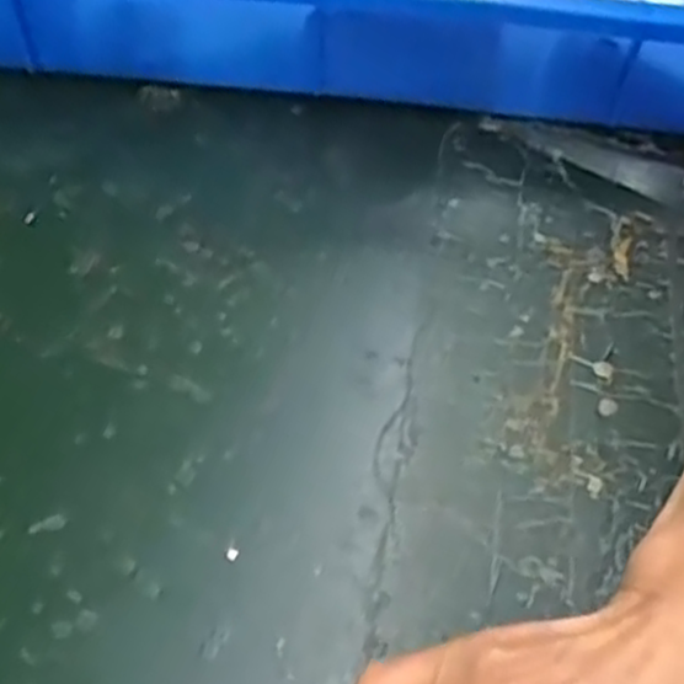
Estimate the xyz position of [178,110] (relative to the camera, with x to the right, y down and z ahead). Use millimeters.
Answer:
(-85, -122, 502)

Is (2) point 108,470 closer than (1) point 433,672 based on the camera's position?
No

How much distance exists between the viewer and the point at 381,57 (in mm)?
470

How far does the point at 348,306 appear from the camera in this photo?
0.427 metres

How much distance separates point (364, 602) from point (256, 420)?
0.087 metres

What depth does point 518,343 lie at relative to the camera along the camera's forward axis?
418 millimetres

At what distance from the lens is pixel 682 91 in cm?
46.6

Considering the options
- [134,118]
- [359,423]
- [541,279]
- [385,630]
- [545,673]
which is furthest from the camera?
[134,118]

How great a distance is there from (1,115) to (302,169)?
16.0 cm

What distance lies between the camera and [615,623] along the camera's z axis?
0.259 meters

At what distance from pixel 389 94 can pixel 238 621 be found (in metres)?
0.280

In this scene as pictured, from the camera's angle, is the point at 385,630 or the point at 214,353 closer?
the point at 385,630

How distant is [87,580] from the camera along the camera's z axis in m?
0.353

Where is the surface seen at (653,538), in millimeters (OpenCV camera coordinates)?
(91, 57, 278)

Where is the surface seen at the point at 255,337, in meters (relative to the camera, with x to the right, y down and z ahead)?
(-0.038, -0.002, 0.418)

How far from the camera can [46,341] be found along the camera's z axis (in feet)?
1.367

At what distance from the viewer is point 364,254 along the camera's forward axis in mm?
447

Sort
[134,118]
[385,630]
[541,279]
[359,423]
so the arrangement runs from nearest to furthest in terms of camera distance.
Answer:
[385,630]
[359,423]
[541,279]
[134,118]

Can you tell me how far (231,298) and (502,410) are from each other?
13.1 centimetres

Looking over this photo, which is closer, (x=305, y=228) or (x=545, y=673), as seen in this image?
(x=545, y=673)

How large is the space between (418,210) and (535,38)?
0.097m

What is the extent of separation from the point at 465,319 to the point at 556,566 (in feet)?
0.391

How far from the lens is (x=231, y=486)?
0.376 m
